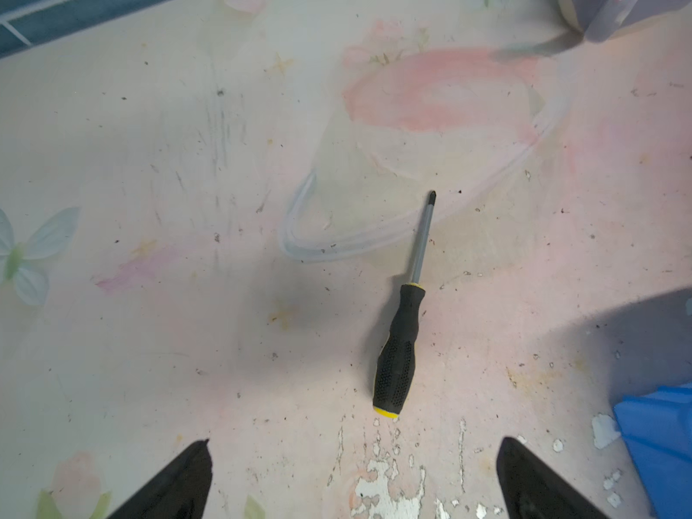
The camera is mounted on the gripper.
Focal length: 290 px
nearer to lens (the point at [96, 158] / the screwdriver at [400, 323]) - The screwdriver at [400, 323]
the point at [310, 372] camera depth - 20.8 cm
range the point at [129, 21] to the screwdriver at [400, 323] - 39.9 cm
the point at [86, 339] depth value - 23.7 cm
est. distance the point at [96, 158] to the point at [511, 488] - 37.5 cm
the point at [129, 21] distance from lens - 32.2 cm
estimated depth of the point at [511, 488] - 7.8 cm
the point at [445, 190] distance from the point at [86, 339] - 30.7 cm
